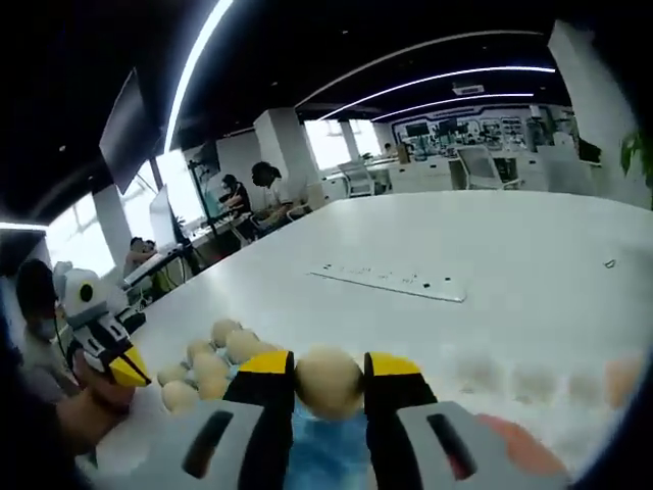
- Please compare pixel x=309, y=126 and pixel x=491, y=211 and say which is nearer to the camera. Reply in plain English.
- The closer one is pixel x=491, y=211.
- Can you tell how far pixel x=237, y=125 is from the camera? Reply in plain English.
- Roughly 3.77 meters from the viewpoint.
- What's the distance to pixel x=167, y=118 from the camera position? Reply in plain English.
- Somewhere near 2.03 meters.
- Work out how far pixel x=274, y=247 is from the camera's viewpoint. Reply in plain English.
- That's 0.66 meters.
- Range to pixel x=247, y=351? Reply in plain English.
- 0.19 meters or so.
